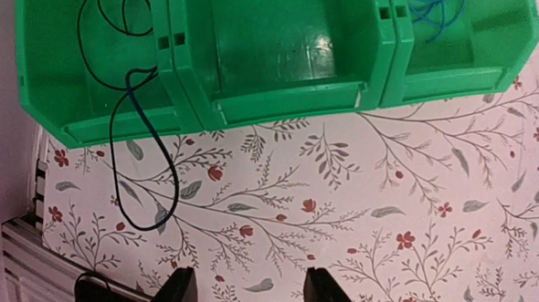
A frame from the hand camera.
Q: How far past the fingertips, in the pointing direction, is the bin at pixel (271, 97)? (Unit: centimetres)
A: 12.1
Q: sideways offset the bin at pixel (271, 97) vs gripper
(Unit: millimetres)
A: right 13
